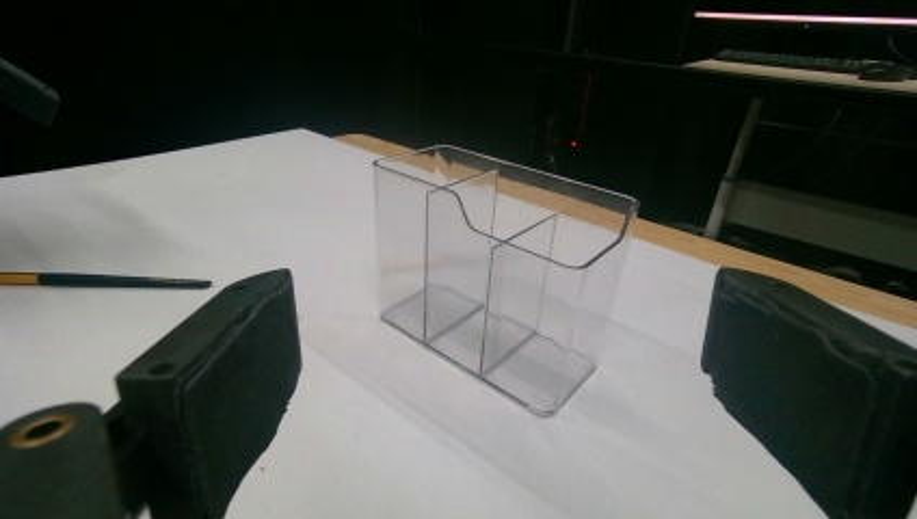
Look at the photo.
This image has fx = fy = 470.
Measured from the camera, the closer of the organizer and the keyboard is the organizer.
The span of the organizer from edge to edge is 13.2 cm.
